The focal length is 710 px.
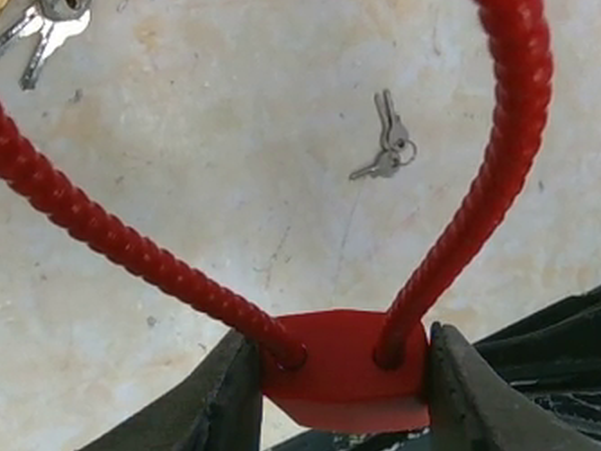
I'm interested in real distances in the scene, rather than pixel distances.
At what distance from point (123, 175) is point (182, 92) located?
0.148 ft

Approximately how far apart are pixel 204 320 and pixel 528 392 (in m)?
0.20

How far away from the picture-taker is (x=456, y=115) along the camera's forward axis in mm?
399

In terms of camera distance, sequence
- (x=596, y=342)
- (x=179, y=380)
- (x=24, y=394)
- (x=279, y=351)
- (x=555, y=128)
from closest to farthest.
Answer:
(x=279, y=351) < (x=596, y=342) < (x=24, y=394) < (x=179, y=380) < (x=555, y=128)

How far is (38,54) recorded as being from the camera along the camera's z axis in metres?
0.28

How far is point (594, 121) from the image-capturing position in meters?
0.46

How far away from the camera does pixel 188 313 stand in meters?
0.33

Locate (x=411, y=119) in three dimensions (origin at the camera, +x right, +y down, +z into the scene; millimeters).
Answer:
(60, -57, 382)

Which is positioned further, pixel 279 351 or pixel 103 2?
pixel 103 2

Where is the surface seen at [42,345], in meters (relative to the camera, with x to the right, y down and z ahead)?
(-0.106, 0.050, 0.294)

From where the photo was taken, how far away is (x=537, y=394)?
158mm

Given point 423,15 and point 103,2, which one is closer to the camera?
point 103,2

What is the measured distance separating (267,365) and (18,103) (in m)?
0.19

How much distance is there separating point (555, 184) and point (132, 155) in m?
0.28

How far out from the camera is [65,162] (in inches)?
11.51

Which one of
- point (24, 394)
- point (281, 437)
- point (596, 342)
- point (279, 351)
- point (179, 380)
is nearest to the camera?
point (279, 351)

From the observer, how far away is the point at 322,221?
1.180ft

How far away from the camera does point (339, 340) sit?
5.41 inches

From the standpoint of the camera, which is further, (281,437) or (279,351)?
(281,437)

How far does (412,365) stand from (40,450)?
0.22 meters

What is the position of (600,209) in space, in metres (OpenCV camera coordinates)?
(0.208, -0.011, 0.476)

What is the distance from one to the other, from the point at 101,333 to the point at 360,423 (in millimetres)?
191

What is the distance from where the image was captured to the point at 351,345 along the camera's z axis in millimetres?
136
